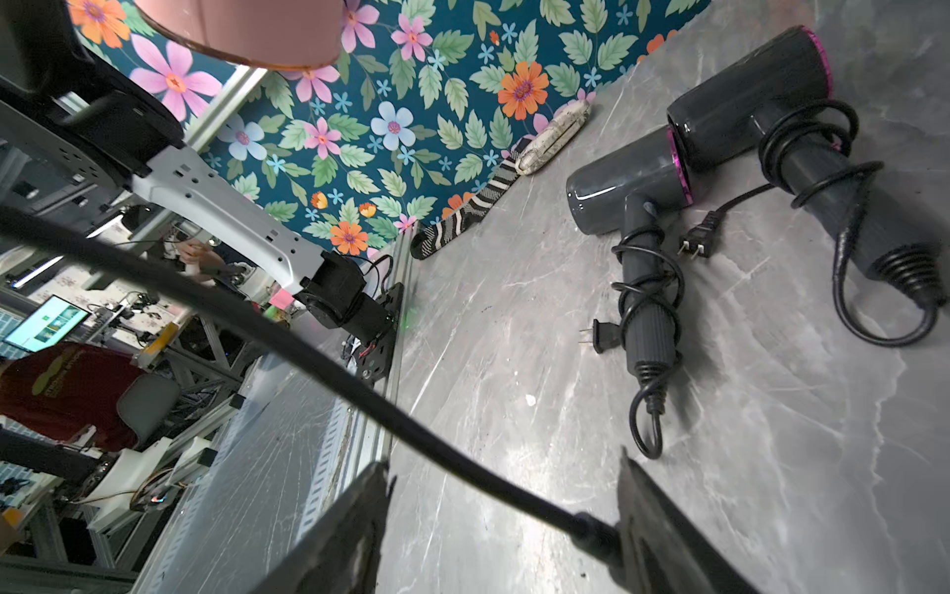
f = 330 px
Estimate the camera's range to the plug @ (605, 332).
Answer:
It's roughly 30cm from the lens.
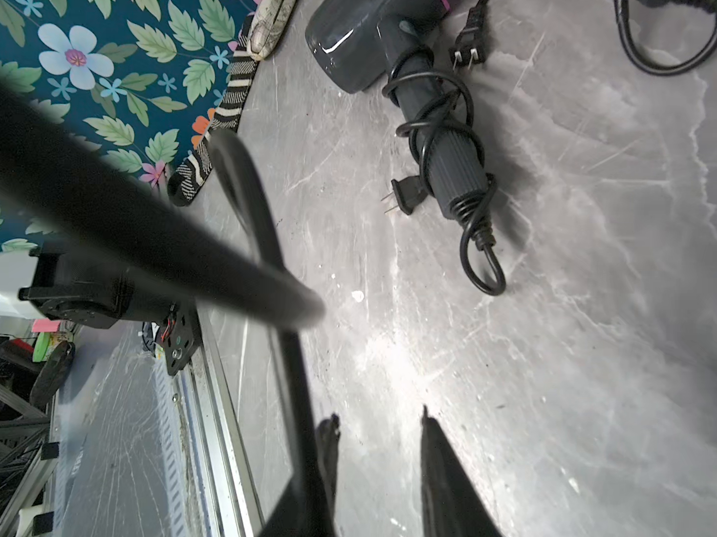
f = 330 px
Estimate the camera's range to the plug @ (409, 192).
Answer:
It's roughly 25cm from the lens.
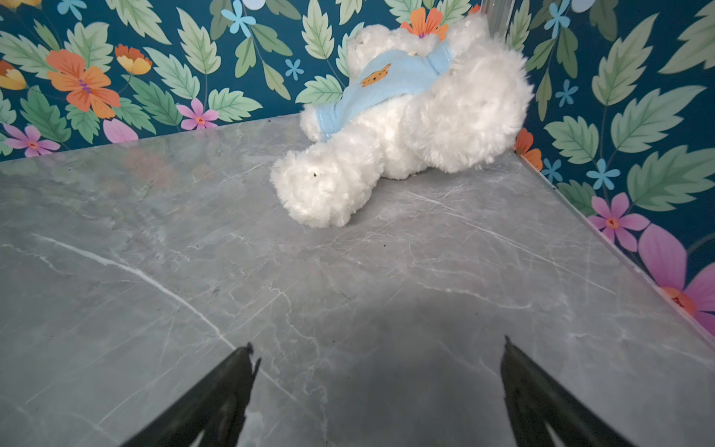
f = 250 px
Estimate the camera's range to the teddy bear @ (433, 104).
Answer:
It's roughly 17cm from the lens.
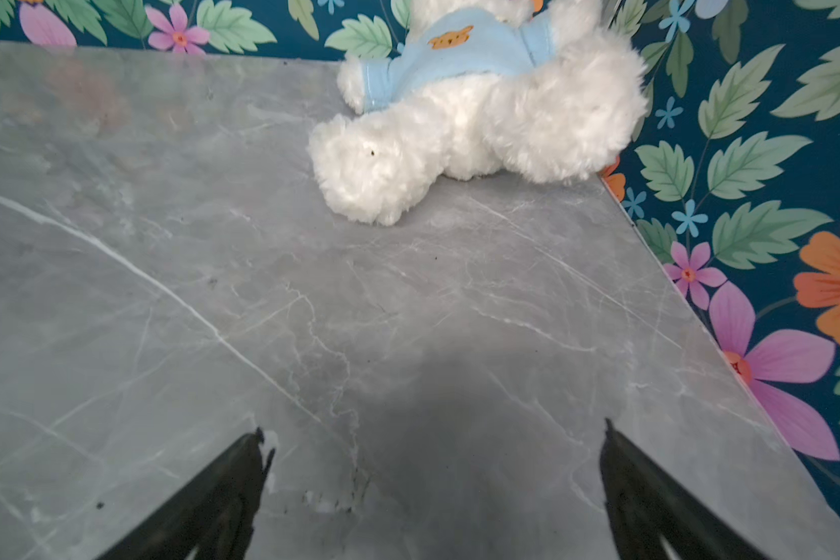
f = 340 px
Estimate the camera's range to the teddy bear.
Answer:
It's roughly 21cm from the lens.
